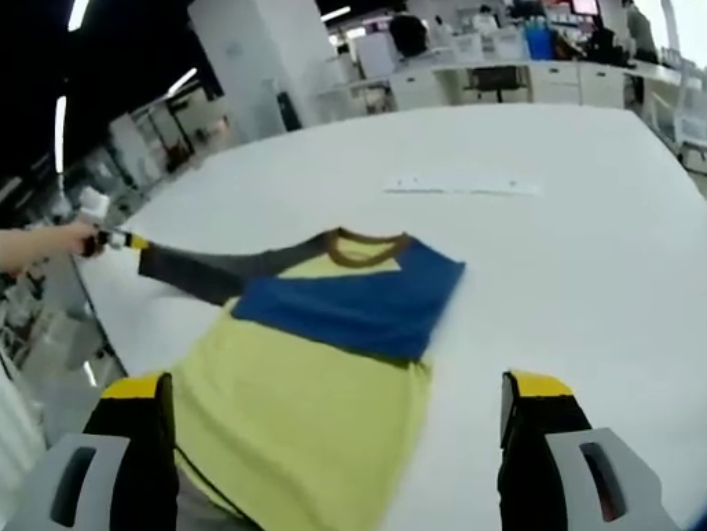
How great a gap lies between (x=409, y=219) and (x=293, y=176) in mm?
470

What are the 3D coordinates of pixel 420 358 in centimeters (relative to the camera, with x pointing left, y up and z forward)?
(-6.8, -9.4, 28.1)

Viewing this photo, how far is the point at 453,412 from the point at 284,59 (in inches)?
120.42

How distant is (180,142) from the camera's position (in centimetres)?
519.5

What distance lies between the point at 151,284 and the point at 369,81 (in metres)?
2.325

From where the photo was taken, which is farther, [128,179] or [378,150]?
[128,179]

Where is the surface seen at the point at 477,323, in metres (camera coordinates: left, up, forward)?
(-0.138, -0.066, 0.300)

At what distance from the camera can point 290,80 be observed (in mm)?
2402

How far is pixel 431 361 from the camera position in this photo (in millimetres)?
287

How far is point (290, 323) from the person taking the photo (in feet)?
1.261

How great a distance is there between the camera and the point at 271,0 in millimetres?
1968

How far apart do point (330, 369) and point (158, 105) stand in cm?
694.6

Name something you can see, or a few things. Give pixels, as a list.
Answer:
- white tabletop (589, 248)

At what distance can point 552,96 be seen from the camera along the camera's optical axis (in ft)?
4.976

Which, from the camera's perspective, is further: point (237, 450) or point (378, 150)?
point (378, 150)

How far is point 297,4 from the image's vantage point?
2.237 meters

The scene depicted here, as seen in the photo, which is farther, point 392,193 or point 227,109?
point 227,109

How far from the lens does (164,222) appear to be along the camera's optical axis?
39.24 inches
